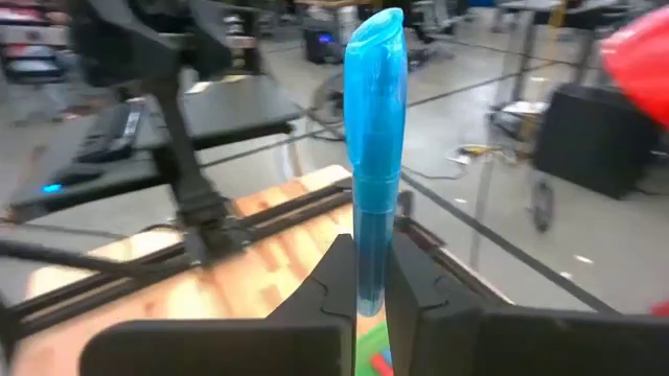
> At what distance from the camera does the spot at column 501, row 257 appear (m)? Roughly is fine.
1.8
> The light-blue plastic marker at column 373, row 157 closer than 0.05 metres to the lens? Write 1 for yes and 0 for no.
0
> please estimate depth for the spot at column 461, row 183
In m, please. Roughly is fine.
2.4
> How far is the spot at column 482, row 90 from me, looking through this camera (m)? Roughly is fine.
4.0
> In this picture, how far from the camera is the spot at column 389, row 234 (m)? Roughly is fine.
0.1
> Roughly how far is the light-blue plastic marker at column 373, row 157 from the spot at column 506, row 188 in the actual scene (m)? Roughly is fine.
2.6
